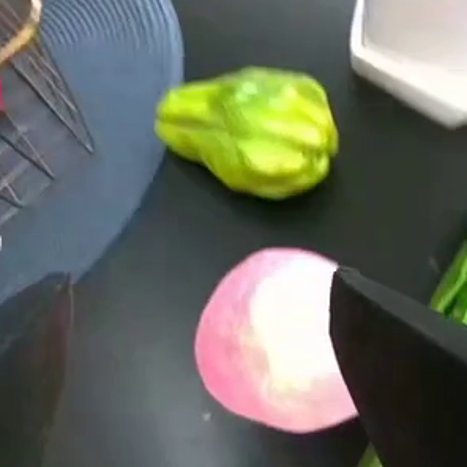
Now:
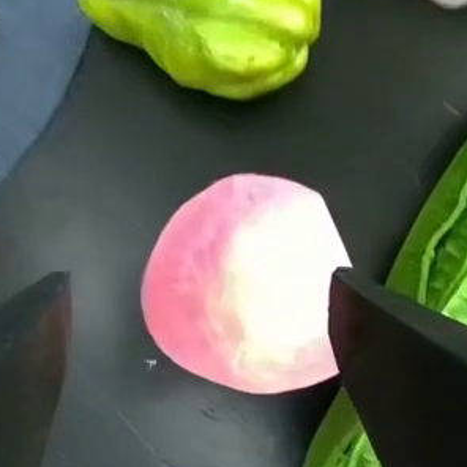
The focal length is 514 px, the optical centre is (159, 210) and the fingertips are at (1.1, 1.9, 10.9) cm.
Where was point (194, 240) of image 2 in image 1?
[233, 296]
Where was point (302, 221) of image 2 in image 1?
[316, 278]
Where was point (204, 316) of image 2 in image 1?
[239, 354]
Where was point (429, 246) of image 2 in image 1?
[439, 308]
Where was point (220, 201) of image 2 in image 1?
[253, 266]
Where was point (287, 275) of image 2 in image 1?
[303, 318]
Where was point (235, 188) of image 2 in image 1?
[266, 256]
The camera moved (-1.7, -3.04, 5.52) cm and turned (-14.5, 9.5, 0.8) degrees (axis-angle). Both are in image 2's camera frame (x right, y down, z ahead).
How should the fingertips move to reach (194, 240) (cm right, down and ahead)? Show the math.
Same point in image 1: (233, 296)
Lens distortion: small
With the camera's turn undone = (233, 296) rotated by (14.5, -9.5, -0.8) degrees = (147, 164)
Shift in y = 164 − 240 = -76 px
Pixels from centre = 164 − 210 = -46 px
Depth = (focal length × move down − pixels from centre × move ahead) / shift = (514 × (-3.04) − (-46) × 5.52) / (-76) = (-1562.56 − (-253.92)) / (-76) = -1308.64 / (-76) = 17.2 cm
Right of the camera = (x − centre x) × depth / focal length = (194 − 159) × 17.2 / 514 = 1.2 cm
Down from the camera = (y − centre y) × depth / focal length = (240 − 210) × 17.2 / 514 = 1.0 cm
Offset = (right, down, depth) − fingertips = (1.2, 1.0, 17.2) − (1.1, 1.9, 10.9) = (0.1, -0.9, 6.3) cm
Between the fingers? no
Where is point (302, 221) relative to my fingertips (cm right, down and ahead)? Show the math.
Same point in image 1: (316, 278)
Lens distortion: small
With the camera's turn undone = (316, 278) rotated by (14.5, -9.5, -0.8) degrees = (226, 145)
Shift in x = 226 − 302 = -76 px
Pixels from centre = 226 − 159 = 67 px
Depth = (focal length × move right − pixels from centre × move ahead) / shift = (514 × (-1.7) − 67 × 5.52) / (-76) = (-873.8 − 369.84) / (-76) = -1243.64 / (-76) = 16.4 cm
Right of the camera = (x − centre x) × depth / focal length = (302 − 159) × 16.4 / 514 = 4.6 cm
Down from the camera = (y − centre y) × depth / focal length = (221 − 210) × 16.4 / 514 = 0.4 cm
Offset = (right, down, depth) − fingertips = (4.6, 0.4, 16.4) − (1.1, 1.9, 10.9) = (3.5, -1.5, 5.5) cm
Between the fingers? no
